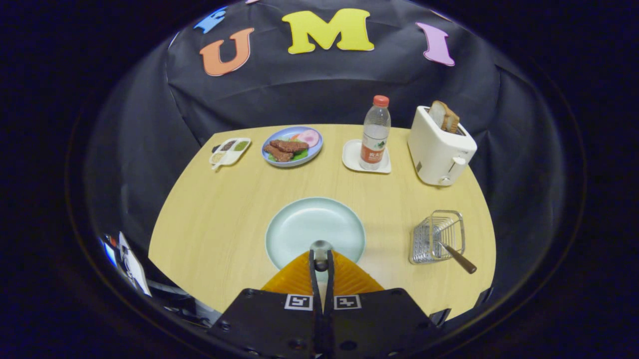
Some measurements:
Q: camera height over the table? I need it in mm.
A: 333 mm.
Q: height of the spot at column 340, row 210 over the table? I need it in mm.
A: 17 mm.
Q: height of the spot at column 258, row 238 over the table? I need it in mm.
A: 0 mm.
